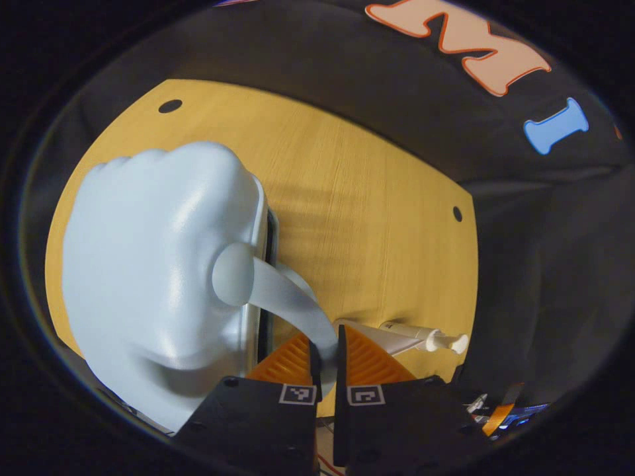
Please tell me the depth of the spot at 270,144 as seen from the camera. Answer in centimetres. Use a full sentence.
Seen from the camera, the spot at 270,144 lies at a depth of 37.1 cm.

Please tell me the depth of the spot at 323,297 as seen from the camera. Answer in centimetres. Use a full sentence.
Seen from the camera, the spot at 323,297 lies at a depth of 34.0 cm.

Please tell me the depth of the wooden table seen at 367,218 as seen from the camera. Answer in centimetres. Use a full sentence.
Seen from the camera, the wooden table seen at 367,218 lies at a depth of 41.5 cm.

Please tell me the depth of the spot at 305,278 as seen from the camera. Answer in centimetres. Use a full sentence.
Seen from the camera, the spot at 305,278 lies at a depth of 33.6 cm.

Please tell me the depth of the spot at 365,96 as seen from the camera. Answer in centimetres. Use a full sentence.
Seen from the camera, the spot at 365,96 lies at a depth of 35.6 cm.

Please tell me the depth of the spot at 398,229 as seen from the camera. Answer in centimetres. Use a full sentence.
Seen from the camera, the spot at 398,229 lies at a depth of 44.2 cm.

